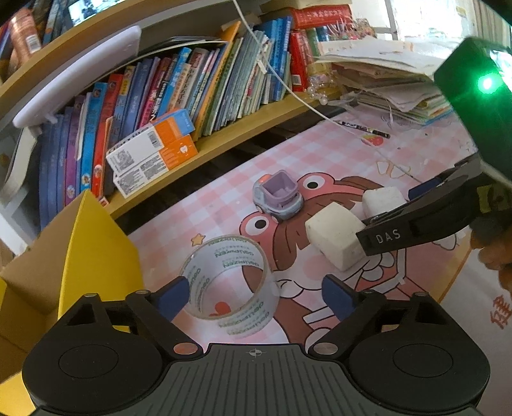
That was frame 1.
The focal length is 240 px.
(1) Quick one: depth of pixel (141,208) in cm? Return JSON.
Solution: {"result_cm": 41.6}
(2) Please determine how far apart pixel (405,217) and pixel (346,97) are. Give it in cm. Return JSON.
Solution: {"result_cm": 42.2}
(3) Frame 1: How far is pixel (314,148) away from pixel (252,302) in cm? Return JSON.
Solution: {"result_cm": 28.1}
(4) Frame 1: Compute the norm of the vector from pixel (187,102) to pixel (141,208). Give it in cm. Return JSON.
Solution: {"result_cm": 21.5}
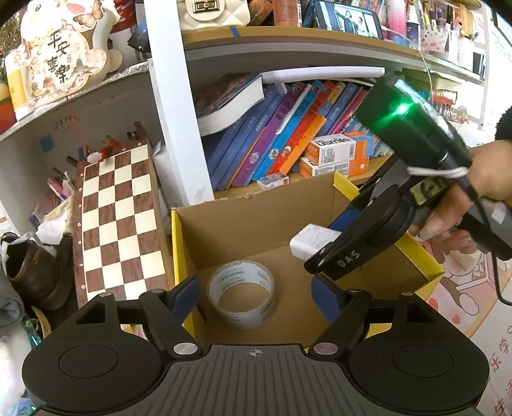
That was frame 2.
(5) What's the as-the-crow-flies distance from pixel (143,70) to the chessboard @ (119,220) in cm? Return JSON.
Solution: {"result_cm": 22.5}
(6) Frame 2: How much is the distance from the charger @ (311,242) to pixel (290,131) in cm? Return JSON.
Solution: {"result_cm": 26.4}
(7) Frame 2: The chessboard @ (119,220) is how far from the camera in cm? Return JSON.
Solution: {"result_cm": 30.0}
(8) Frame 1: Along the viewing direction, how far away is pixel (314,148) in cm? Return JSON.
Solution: {"result_cm": 36.3}
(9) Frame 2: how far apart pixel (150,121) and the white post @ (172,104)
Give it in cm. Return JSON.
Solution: {"result_cm": 30.2}
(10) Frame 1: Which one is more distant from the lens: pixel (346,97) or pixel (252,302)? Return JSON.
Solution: {"result": "pixel (346,97)"}
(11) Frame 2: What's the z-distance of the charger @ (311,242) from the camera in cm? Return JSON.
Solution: {"result_cm": 25.1}
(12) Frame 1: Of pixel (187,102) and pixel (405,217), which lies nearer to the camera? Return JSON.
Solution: {"result": "pixel (405,217)"}
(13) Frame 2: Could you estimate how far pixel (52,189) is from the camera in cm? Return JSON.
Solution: {"result_cm": 38.7}
